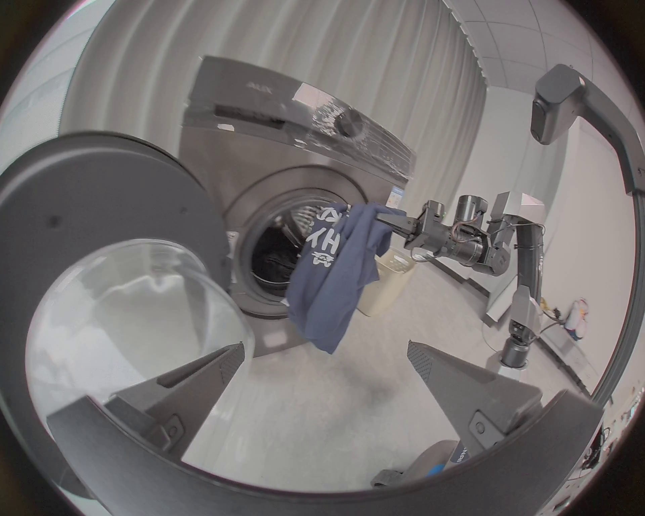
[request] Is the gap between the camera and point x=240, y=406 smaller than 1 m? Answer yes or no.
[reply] yes
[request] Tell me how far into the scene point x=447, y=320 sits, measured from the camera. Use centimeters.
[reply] 118.7 cm
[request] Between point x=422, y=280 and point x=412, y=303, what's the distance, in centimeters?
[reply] 57.5 cm
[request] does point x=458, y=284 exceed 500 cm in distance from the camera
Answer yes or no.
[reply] no
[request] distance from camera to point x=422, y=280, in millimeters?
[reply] 1708 mm
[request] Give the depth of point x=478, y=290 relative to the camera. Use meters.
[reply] 2.007 m
